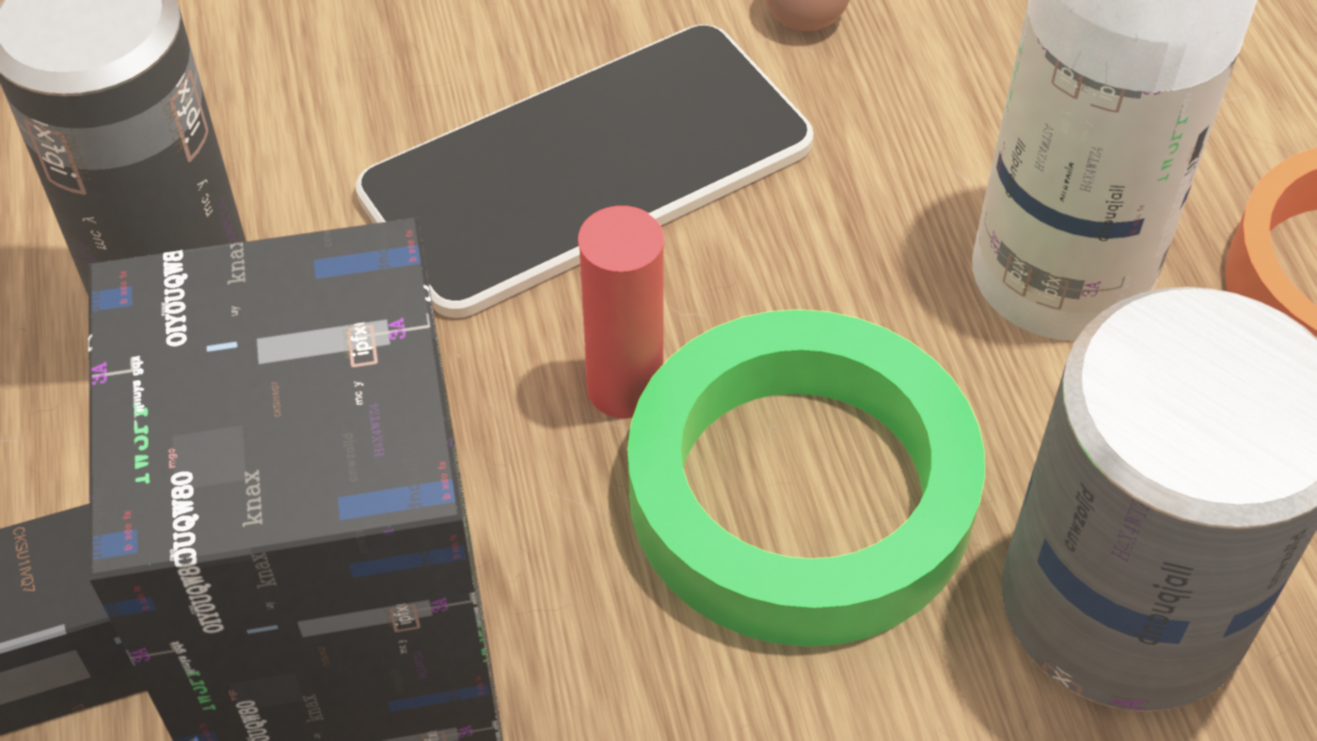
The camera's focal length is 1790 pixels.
closer to camera (the can near (1166, 497) vs the cylinder near (621, 306)): can
closer to camera (the spot at (1197, 14) vs the spot at (266, 232)): spot at (1197, 14)
closer to camera (the spot at (75, 547) vs the spot at (1002, 86)): spot at (75, 547)
closer to camera (the spot at (535, 130) vs the spot at (141, 537)): spot at (141, 537)
the spot at (477, 214) z-depth (inches): 24.3
distance the cylinder near (621, 306) to the spot at (1002, 86) (inches): 8.4
point-to-point distance the can near (1166, 497)–the spot at (1197, 14) (inches): 5.5
